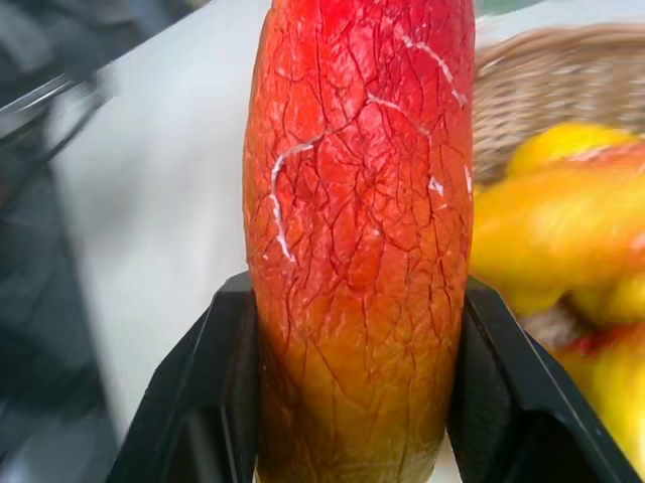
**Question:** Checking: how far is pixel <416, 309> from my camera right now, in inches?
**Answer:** Maybe 2.4 in.

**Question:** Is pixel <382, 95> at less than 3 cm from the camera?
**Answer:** no

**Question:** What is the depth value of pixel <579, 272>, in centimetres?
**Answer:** I'd estimate 14.4 cm.

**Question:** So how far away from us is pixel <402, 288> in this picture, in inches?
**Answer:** The camera is 2.4 in from pixel <402, 288>.

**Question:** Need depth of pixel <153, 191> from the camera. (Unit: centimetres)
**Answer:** Roughly 37.8 cm.

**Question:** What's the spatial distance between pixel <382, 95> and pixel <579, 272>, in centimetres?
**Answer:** 12.2 cm or so.

